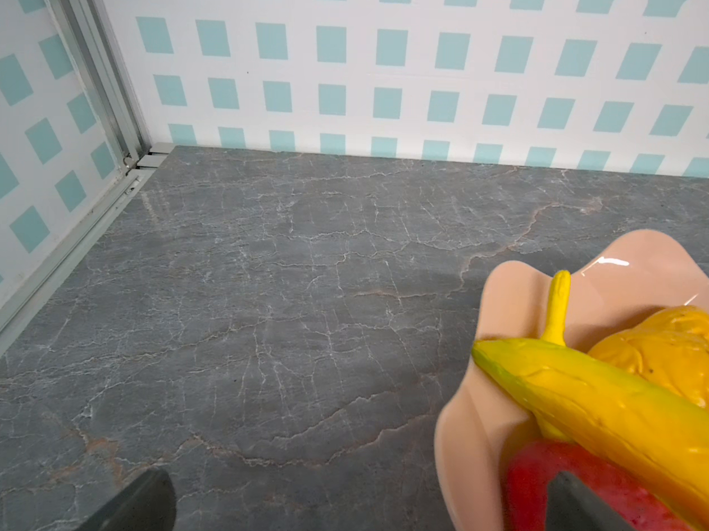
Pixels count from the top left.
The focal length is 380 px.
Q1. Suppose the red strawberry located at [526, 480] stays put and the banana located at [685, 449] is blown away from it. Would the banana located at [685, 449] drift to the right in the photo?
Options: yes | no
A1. yes

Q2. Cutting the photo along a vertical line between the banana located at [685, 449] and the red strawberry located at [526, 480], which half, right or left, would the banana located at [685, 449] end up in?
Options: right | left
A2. right

